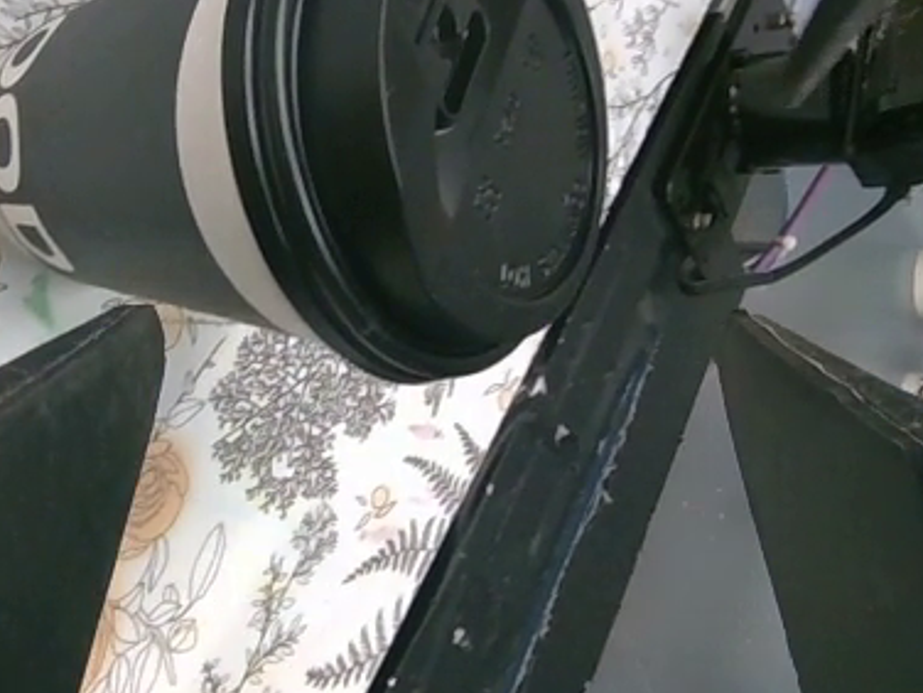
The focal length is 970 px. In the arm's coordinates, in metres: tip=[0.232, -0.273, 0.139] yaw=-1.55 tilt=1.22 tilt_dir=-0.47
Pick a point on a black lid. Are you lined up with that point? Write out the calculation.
Black lid: pixel (416, 65)
Where the gripper would land if it went straight down: (440, 331)
Error right in the picture ~ -0.016 m
Error up in the picture ~ 0.037 m
Picture right, in the arm's axes = (cos(yaw), sin(yaw)) = (cos(-1.55), sin(-1.55)) = (0.021, -1.000)
Picture up, in the arm's axes = (-sin(yaw), cos(yaw)) = (1.000, 0.021)
Move = error right * picture right + error up * picture up = -0.016 * (0.021, -1.000) + 0.037 * (1.000, 0.021) = (0.037, 0.017) m
Goal = tip + move = (0.232, -0.273) + (0.037, 0.017) = (0.269, -0.256) m
Length of the move = sqrt(0.037**2 + 0.017**2) = 0.041 m
Lined up (within 0.02 m)? 0.041 >= 0.02, so no
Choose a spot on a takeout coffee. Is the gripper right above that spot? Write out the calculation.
Takeout coffee: pixel (325, 131)
Where the gripper would land if it went straight down: (440, 331)
Error right in the picture ~ -0.026 m
Error up in the picture ~ 0.028 m
Picture right, in the arm's axes = (cos(yaw), sin(yaw)) = (cos(-1.55), sin(-1.55)) = (0.021, -1.000)
Picture up, in the arm's axes = (-sin(yaw), cos(yaw)) = (1.000, 0.021)
Move = error right * picture right + error up * picture up = -0.026 * (0.021, -1.000) + 0.028 * (1.000, 0.021) = (0.027, 0.027) m
Goal = tip + move = (0.232, -0.273) + (0.027, 0.027) = (0.259, -0.246) m
Length of the move = sqrt(0.027**2 + 0.027**2) = 0.038 m
Lined up (within 0.02 m)? 0.038 >= 0.02, so no
